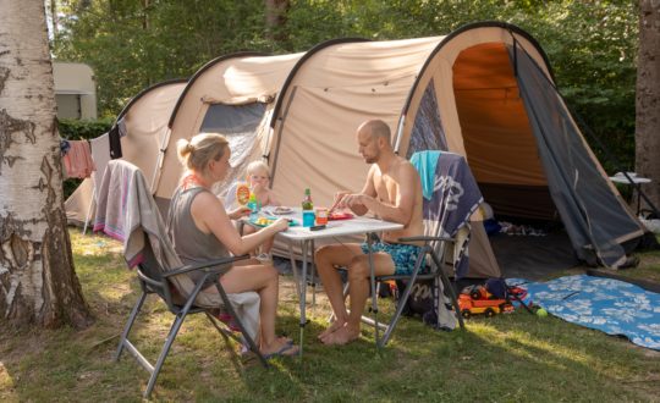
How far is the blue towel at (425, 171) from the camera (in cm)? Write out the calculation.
Endpoints: (434, 150), (425, 199)
Real size: about 31.4 cm
Size in the image = sqrt((434 - 425)^2 + (199 - 150)^2) = 50 px
Focal length: about 640 px
Distance = focal length * real size / size in the image = 640 * 31.4 / 50 = 401.9 cm
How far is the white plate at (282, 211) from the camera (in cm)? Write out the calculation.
Endpoints: (271, 211), (293, 211)
Real size: about 13.1 cm
Size in the image = 293 - 271 = 22 px
Distance = focal length * real size / size in the image = 640 * 13.1 / 22 = 381.1 cm
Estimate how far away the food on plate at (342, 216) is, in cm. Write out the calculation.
Endpoints: (328, 216), (353, 215)
Real size: about 14.1 cm
Size in the image = sqrt((353 - 328)^2 + (216 - 215)^2) = 25 px
Distance = focal length * real size / size in the image = 640 * 14.1 / 25 = 361.0 cm
